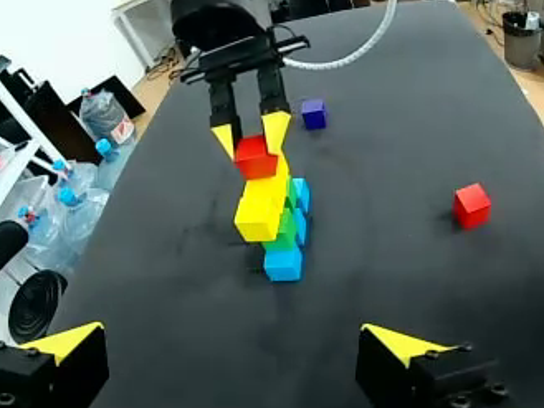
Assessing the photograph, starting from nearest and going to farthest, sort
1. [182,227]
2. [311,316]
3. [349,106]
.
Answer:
1. [311,316]
2. [182,227]
3. [349,106]

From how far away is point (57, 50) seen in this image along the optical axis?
6.446ft

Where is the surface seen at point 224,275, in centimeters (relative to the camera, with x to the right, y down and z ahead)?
(-5.3, 8.0, 38.2)

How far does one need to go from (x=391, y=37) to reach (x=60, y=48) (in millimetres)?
2364

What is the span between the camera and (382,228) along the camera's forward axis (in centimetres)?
35.8

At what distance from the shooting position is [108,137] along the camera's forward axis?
6.588 ft

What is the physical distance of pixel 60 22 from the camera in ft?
6.389

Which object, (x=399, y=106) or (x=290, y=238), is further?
(x=399, y=106)

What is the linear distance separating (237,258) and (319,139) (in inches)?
8.03

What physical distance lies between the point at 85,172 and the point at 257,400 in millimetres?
1398

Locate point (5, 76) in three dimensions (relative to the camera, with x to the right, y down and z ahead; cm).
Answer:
(-153.3, -76.0, 149.7)

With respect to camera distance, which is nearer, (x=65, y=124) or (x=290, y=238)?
(x=290, y=238)

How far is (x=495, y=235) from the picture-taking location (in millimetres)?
307

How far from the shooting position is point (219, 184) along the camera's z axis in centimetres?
48.3

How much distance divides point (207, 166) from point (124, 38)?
8.941ft

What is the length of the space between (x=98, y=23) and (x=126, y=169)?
245.9 centimetres

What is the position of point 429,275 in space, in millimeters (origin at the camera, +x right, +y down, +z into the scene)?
(153, 68, 309)

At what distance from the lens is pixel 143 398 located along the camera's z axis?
1.000 ft

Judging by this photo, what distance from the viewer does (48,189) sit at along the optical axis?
1396 millimetres

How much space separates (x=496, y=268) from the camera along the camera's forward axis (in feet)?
0.938

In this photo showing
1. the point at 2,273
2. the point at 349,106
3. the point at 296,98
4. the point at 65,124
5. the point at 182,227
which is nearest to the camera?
the point at 182,227

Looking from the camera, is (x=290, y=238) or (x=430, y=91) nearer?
(x=290, y=238)

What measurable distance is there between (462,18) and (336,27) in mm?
289
